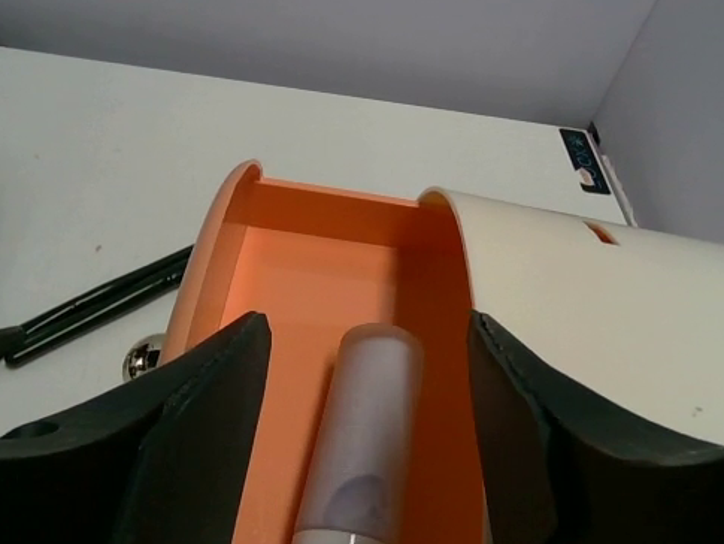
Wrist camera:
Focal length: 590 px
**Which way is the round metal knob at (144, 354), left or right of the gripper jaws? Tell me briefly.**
Relative to the end effector, the round metal knob at (144, 354) falls on the left.

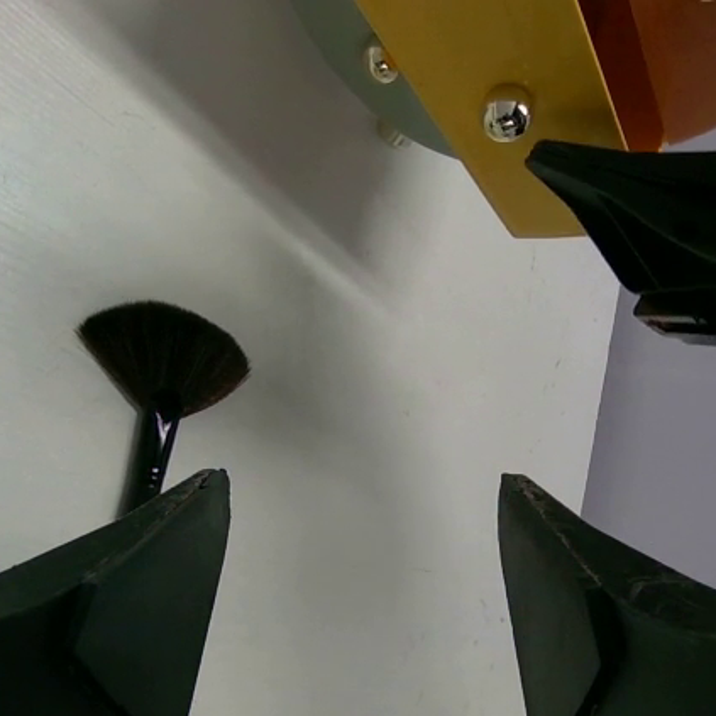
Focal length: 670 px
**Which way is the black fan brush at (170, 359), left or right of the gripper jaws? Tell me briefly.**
Relative to the end effector, the black fan brush at (170, 359) falls on the left.

